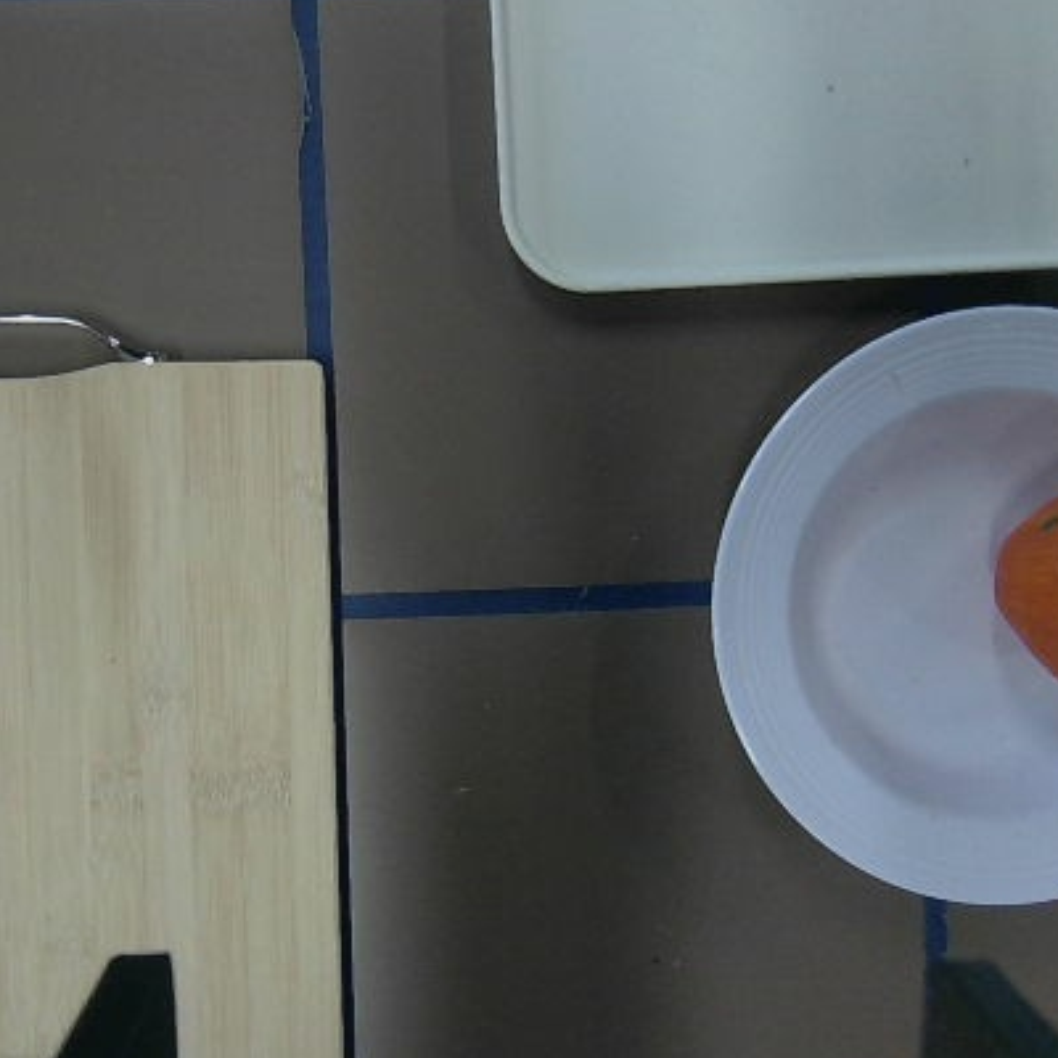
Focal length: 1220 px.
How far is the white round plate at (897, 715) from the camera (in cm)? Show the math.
Real size ~ 22.6 cm
Edge pixels: (987, 310), (987, 903)
Size in pixels = 903 - 310 = 593 px
Distance from the camera = focal length * real size / size in pixels = 1220 * 22.6 / 593 = 46.5 cm
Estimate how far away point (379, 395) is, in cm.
48.4
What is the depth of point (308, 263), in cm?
48.2
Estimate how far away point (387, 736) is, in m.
0.490
